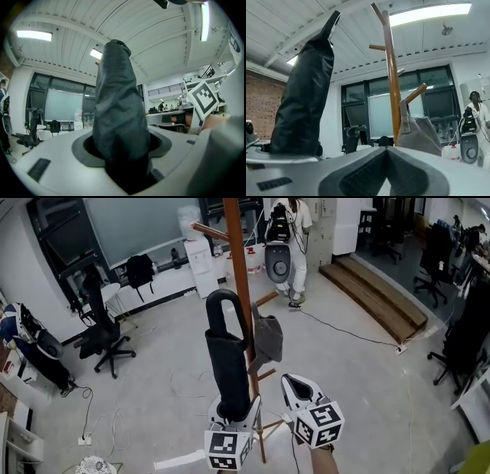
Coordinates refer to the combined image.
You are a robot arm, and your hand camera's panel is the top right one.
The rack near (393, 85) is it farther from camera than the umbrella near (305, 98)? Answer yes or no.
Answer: Yes
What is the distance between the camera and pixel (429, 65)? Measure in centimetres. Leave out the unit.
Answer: 245.6
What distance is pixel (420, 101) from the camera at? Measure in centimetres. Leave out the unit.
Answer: 250.4
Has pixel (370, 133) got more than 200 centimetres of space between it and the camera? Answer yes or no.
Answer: Yes
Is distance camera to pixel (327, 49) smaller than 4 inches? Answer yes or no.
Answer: No
